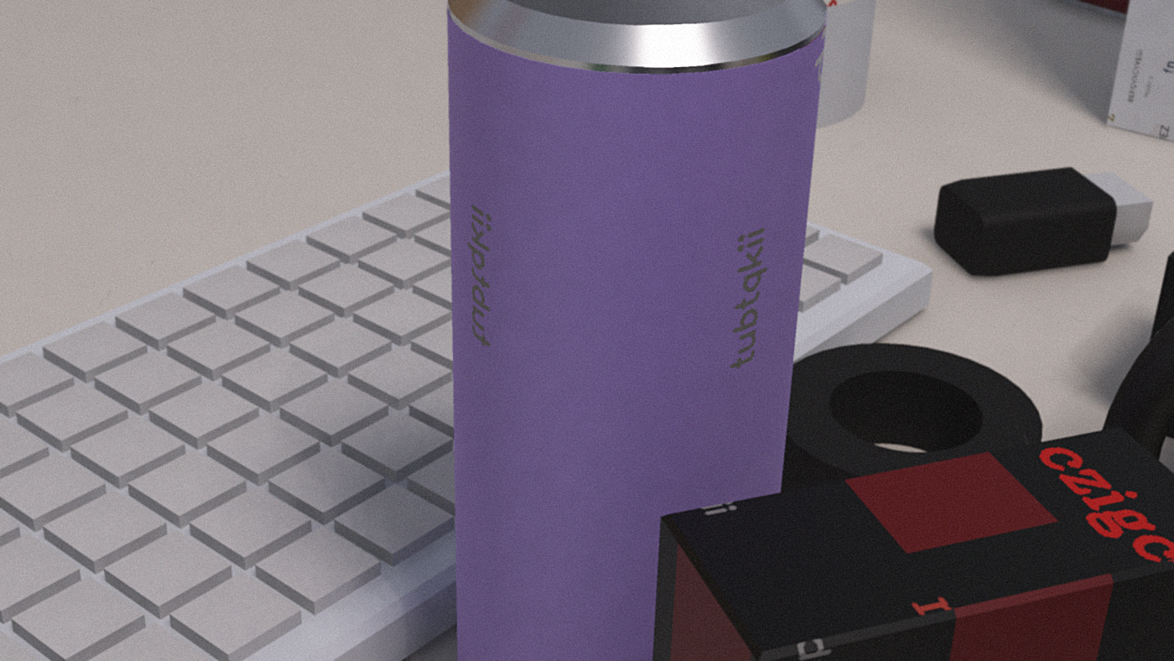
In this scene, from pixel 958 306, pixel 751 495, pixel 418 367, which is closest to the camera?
pixel 751 495

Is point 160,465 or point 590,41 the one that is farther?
point 160,465

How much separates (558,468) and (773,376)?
0.035 m

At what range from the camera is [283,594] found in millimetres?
304

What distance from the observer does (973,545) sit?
203mm

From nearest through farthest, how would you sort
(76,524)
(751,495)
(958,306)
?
(751,495)
(76,524)
(958,306)

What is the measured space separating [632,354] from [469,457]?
0.127ft

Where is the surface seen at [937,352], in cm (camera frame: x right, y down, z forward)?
(7.8, 0.5, 37.6)

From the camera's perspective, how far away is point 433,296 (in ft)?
1.309

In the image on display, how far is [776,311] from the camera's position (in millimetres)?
244

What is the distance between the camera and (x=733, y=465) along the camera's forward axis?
0.824 feet

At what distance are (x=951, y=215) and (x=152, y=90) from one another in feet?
0.858

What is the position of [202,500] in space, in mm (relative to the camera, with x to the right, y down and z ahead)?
(-73, 32, 324)

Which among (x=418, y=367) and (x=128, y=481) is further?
(x=418, y=367)

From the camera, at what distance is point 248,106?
540 mm

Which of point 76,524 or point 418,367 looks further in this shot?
point 418,367

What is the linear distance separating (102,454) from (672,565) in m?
0.169

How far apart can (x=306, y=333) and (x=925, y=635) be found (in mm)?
221

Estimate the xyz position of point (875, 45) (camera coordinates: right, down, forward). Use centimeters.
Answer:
(10.3, -10.1, 60.5)

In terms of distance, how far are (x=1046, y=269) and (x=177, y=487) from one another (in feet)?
0.794

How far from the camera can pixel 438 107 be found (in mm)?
544

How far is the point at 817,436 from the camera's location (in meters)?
0.345

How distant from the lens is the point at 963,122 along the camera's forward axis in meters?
0.544
